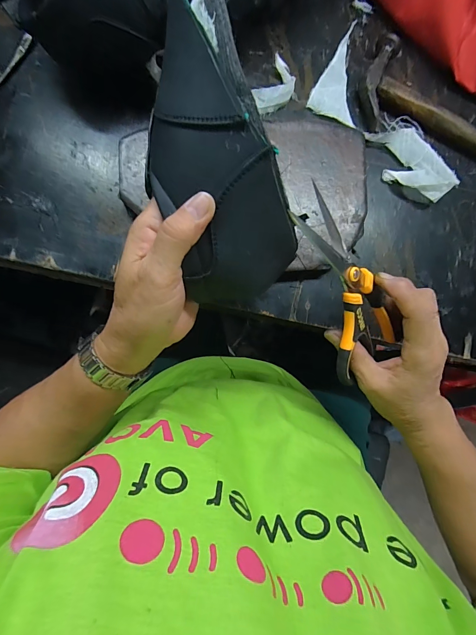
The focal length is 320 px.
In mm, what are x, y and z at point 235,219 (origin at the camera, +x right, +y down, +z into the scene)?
(-1, -61, 199)

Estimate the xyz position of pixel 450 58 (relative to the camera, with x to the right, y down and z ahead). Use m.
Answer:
(0.257, -0.313, 0.386)

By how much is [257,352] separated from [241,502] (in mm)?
908

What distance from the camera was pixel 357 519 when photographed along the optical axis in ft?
0.683

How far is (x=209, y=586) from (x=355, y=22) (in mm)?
568

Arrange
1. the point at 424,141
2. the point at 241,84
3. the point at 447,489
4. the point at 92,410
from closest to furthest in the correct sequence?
the point at 241,84
the point at 92,410
the point at 447,489
the point at 424,141

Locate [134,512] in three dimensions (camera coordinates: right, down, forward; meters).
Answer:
(-0.058, 0.109, 0.179)

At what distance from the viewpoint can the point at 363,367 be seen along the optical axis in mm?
278

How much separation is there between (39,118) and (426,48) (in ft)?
1.517

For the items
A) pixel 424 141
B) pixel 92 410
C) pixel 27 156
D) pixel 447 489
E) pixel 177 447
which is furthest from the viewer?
pixel 424 141

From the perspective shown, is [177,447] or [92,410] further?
[92,410]

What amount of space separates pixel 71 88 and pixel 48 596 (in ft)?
1.440

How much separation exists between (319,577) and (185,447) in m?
0.108

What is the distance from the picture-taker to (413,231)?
388mm

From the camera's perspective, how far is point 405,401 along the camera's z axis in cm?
27.4

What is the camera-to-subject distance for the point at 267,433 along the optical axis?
0.271m

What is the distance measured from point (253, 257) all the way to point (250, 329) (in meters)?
0.880

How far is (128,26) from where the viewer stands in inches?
11.34

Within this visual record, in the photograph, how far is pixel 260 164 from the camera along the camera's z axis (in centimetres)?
18.6

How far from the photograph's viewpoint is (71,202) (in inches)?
13.62

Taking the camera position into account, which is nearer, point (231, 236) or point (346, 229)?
point (231, 236)

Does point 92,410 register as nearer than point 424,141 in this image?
Yes

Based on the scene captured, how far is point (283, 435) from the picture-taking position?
10.16 inches
